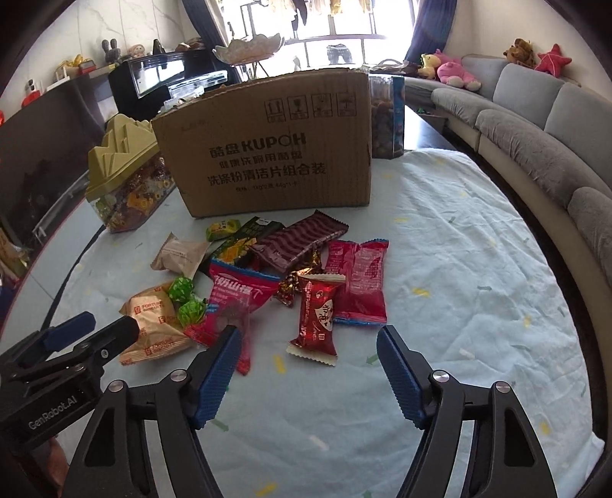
* **the beige packet at pixel column 180, row 255 depth value (cm):** 21.4
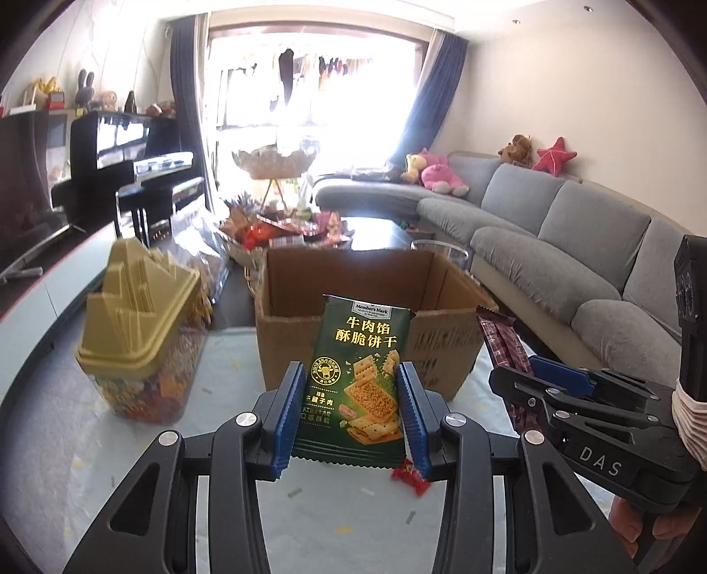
* **the open cardboard box at pixel column 345, row 283 depth value (cm):** 36.0
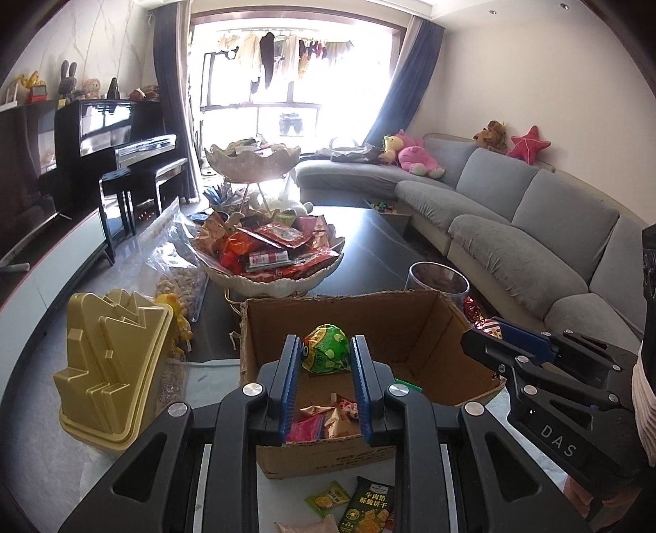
* **the spot at column 388, row 146 depth value (cm):** 220.8
